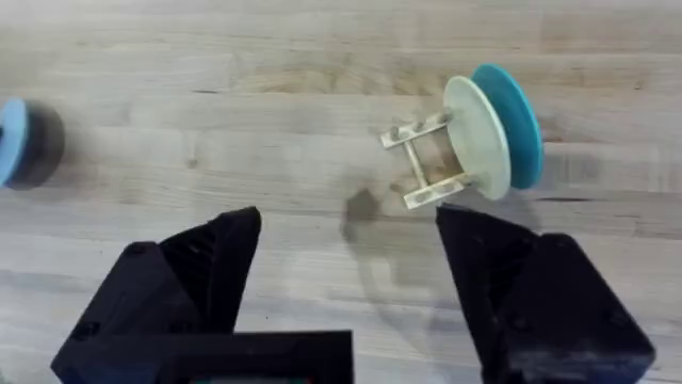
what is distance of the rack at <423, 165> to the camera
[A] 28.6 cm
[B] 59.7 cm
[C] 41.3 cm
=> C
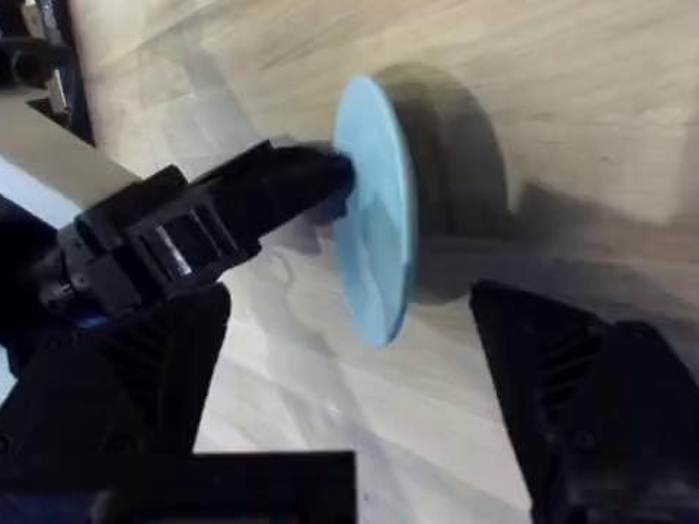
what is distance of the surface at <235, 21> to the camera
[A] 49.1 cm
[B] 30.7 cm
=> B
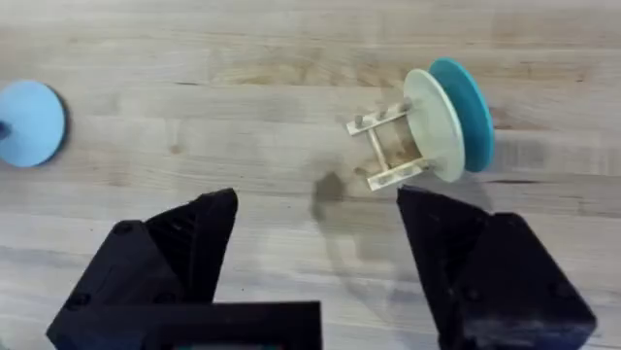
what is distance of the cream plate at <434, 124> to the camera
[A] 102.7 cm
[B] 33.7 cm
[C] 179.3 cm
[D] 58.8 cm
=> B
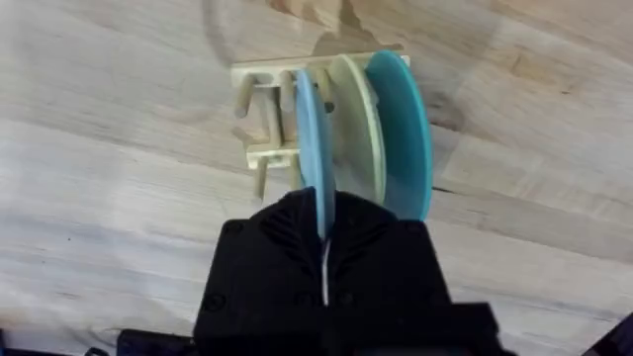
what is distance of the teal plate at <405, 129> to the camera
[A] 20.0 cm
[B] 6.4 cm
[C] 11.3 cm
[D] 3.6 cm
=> A
